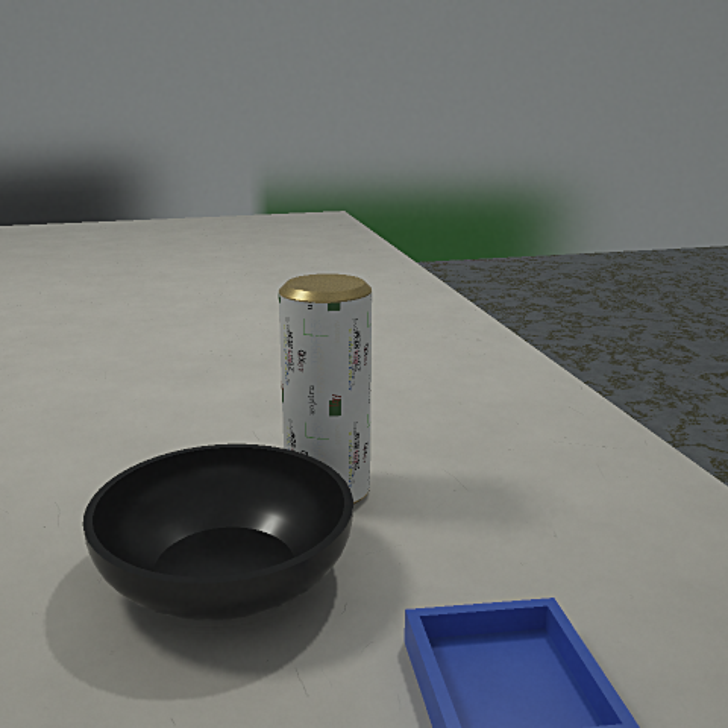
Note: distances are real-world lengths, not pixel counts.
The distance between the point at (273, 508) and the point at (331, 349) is 9.9 cm.
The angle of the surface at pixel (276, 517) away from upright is 55 degrees.
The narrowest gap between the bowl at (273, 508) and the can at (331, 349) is 0.5 cm.
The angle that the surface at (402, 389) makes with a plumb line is 90 degrees.
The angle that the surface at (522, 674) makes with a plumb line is 90 degrees.
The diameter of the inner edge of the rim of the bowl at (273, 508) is 12.6 cm.
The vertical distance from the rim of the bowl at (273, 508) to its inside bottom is 3.8 cm.
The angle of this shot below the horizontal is 20 degrees.
